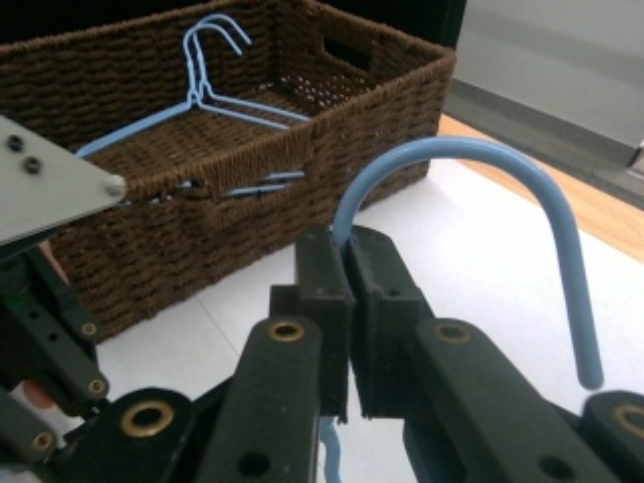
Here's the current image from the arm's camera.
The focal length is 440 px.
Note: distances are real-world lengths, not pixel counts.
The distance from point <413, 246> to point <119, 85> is 34.2 cm.
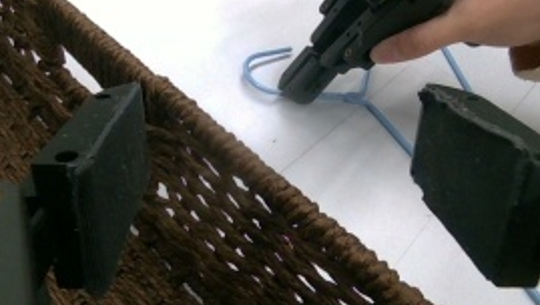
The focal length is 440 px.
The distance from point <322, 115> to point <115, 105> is 25.0 cm.
